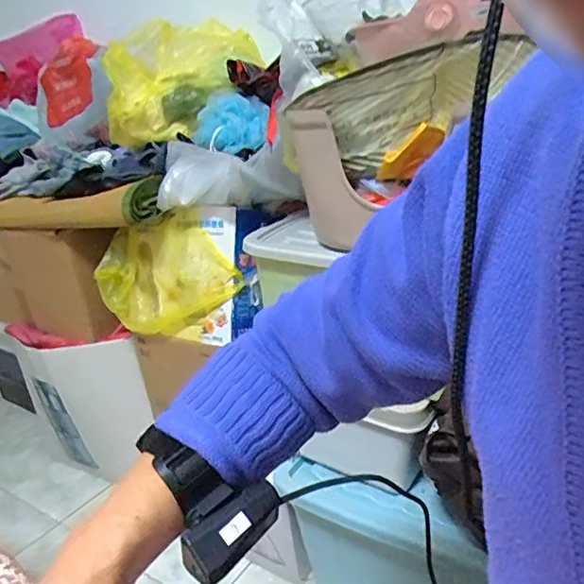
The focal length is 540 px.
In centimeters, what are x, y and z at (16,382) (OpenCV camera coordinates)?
(-100.5, 32.9, 195.9)

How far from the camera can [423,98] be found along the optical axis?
0.670 metres

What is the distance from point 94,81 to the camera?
1.068m

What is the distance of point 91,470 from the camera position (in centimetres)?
141.3

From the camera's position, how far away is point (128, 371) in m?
1.348

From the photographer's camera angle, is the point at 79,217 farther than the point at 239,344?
Yes

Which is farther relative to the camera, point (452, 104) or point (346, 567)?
point (346, 567)

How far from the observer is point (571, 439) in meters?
0.175

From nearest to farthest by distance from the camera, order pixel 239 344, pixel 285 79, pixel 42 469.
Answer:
pixel 239 344
pixel 285 79
pixel 42 469

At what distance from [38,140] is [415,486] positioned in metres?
1.105

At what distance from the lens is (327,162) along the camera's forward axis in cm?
75.4

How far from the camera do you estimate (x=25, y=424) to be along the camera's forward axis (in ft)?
5.414

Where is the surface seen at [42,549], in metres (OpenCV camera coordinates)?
(-0.562, 0.581, 1.212)

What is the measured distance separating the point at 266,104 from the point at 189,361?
591 mm

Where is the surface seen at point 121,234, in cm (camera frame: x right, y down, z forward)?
(-34.7, -11.6, 109.1)

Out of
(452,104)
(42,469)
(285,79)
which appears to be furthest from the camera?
(42,469)

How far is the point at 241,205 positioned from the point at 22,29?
3.954 ft

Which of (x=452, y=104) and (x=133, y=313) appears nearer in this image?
(x=452, y=104)

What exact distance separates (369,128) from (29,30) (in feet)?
4.685

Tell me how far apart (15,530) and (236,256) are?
2.927 ft

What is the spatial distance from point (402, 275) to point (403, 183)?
1.375 feet

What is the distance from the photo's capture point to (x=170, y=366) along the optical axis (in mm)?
1178

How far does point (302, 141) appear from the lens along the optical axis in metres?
0.740
